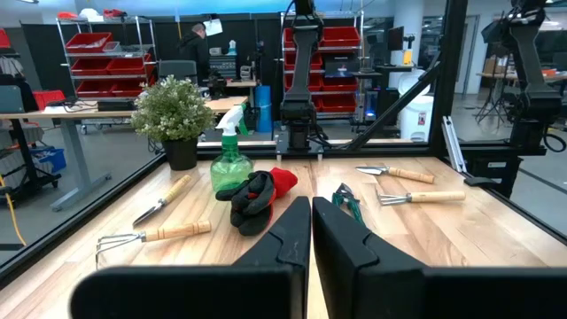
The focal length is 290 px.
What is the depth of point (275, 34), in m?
4.51
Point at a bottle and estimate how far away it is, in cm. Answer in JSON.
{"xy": [231, 167], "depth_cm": 52.0}
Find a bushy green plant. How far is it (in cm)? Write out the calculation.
Location: (172, 118)
Endpoints: (137, 108), (209, 108)
Span in the image = 209 - 137 = 72 px
Real span ≈ 15.4 cm
Depth = focal length × real span / span in the image = 290 × 15.4 / 72 = 62.0 cm
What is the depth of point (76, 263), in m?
0.38
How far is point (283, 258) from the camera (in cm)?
6.2
